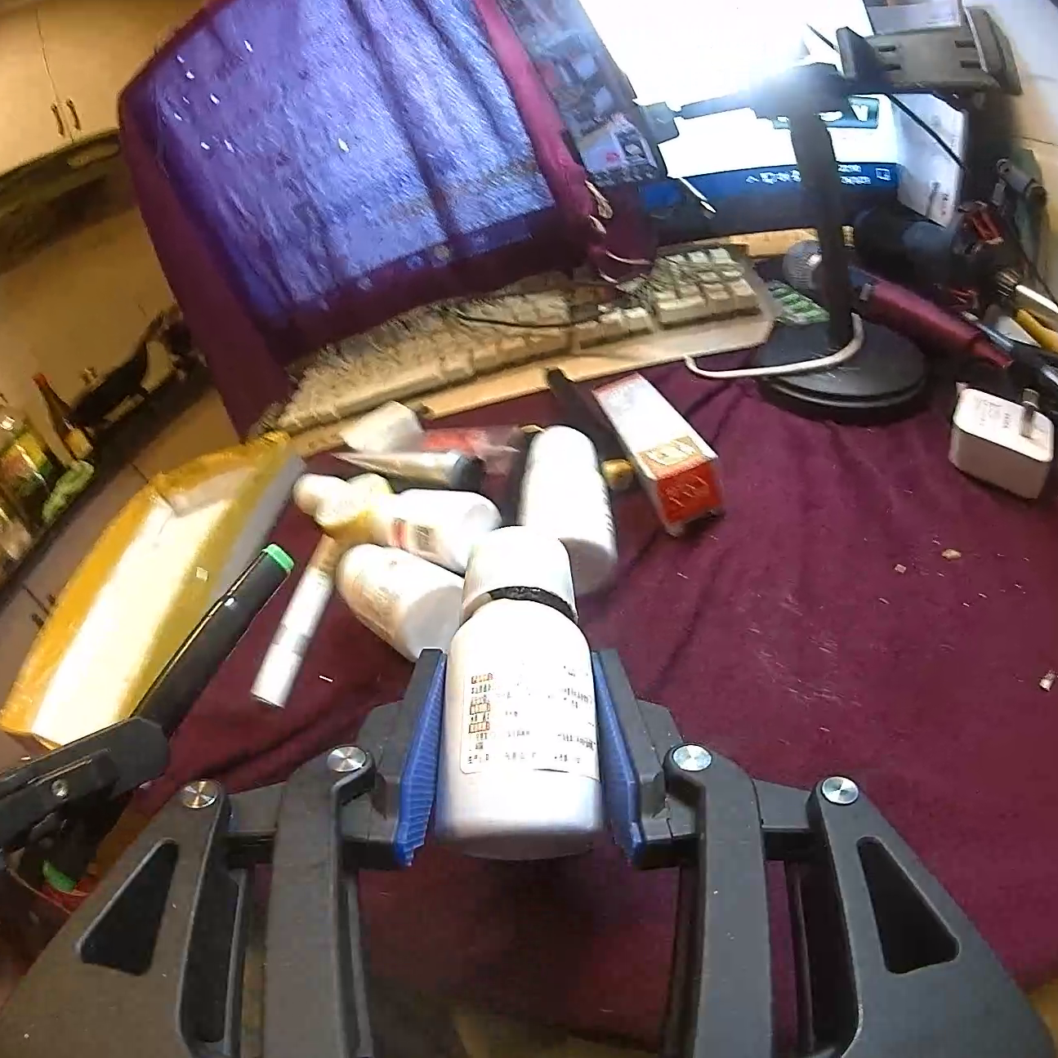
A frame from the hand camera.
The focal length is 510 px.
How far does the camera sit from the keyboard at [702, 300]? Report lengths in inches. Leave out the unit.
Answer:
12.2
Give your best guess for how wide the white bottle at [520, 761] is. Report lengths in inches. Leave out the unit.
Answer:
1.2
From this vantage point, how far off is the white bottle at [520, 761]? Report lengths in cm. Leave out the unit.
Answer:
8.1
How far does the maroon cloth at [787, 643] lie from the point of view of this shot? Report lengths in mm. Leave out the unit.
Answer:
139
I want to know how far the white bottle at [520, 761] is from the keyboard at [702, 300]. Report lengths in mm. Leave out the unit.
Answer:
332
